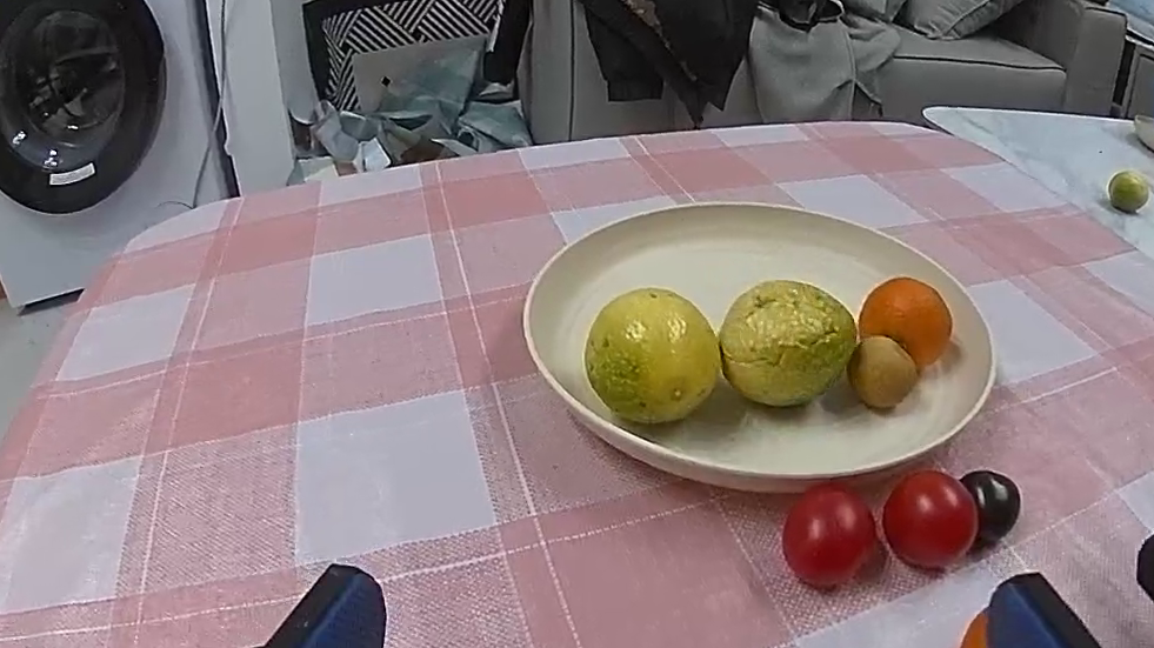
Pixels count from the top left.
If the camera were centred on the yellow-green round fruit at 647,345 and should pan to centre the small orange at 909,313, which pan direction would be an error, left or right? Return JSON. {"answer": "left"}
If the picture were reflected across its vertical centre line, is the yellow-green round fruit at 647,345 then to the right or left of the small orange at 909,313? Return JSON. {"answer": "right"}
